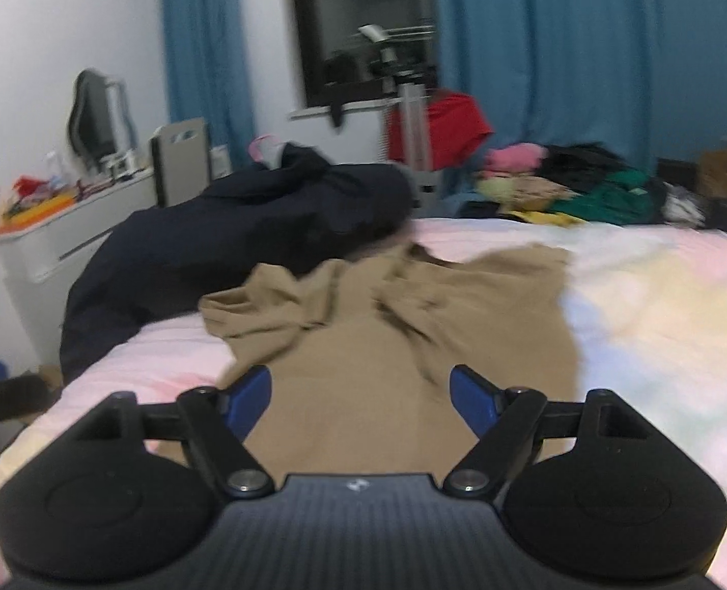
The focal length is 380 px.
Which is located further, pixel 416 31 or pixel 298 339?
pixel 416 31

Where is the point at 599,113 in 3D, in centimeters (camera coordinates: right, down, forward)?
(103.9, -79.1, 128.0)

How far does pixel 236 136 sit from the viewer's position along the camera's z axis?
198.7cm

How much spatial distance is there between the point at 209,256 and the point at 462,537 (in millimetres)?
475

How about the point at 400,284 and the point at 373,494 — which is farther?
the point at 400,284

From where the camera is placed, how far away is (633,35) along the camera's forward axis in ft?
3.442

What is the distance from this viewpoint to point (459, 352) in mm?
369

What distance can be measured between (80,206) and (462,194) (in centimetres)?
151.2

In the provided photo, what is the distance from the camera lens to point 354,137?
1.898 metres

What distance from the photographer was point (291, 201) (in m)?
0.503

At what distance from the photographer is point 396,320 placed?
0.433 meters

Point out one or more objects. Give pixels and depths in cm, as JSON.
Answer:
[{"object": "pastel bed", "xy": [659, 312], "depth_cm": 38.7}]

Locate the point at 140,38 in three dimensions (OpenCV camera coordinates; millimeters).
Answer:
(-1303, -1497, 1539)

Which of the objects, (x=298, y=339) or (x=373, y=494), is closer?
(x=373, y=494)

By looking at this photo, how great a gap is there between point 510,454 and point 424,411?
10.81 inches

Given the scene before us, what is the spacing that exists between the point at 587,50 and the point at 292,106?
157.5cm

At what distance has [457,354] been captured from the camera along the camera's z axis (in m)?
0.369

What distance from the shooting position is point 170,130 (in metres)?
1.267
